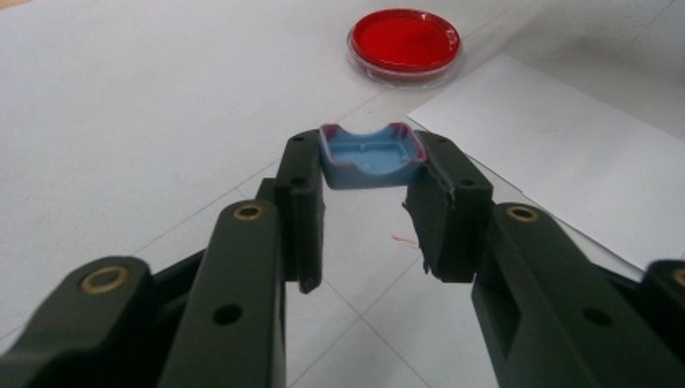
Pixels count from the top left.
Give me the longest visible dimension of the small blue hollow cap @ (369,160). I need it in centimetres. Around 3.1 cm long.
